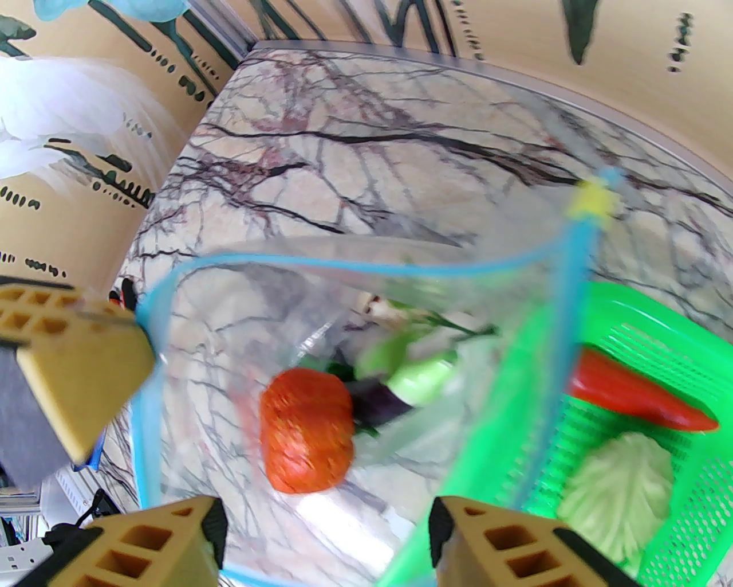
gripper goes 16 inches forward, fingertips short of the light-blue zipper at pixel (343, 266)?
No.
Would a person carrying the light-blue zipper at pixel (343, 266) over to the white-green napa cabbage at pixel (620, 493) have to move it toward the right or the left side of the photo?
Right.
Would you say the white-green napa cabbage at pixel (620, 493) is farther from the viewer than the light-blue zipper at pixel (343, 266), or closer to the viewer?
Closer.
Camera-relative depth: does the orange-red tomato at pixel (306, 438) move closer or farther to get to the light-blue zipper at pixel (343, 266)?
Farther.
Pretend the robot grabs the white-green napa cabbage at pixel (620, 493) and brings it to the orange-red tomato at pixel (306, 438). Does the gripper carry it left or right in the frame?
Left.
Determine whether the light-blue zipper at pixel (343, 266) is down or up from the orange-red tomato at pixel (306, 438) in the image.
Up.
In image coordinates, must the white-green napa cabbage at pixel (620, 493) move up or down to reach the light-blue zipper at pixel (343, 266)?
Up.
